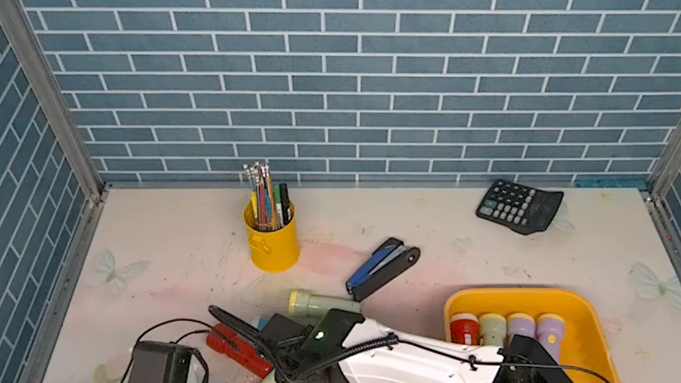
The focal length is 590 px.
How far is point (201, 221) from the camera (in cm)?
119.6
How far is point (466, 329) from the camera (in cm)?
97.7
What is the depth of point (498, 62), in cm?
105.8
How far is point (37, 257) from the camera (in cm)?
107.4
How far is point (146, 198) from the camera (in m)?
1.25
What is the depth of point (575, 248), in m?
1.15
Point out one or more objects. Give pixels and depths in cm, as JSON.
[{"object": "blue black stapler", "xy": [394, 256], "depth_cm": 109.3}, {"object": "pens in cup", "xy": [270, 207], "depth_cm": 105.4}, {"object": "yellow pen holder cup", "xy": [274, 251], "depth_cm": 105.3}, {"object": "black desk calculator", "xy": [523, 210], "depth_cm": 117.5}]
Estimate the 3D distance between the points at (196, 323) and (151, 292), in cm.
42.3
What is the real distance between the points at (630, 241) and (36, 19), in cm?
115.7
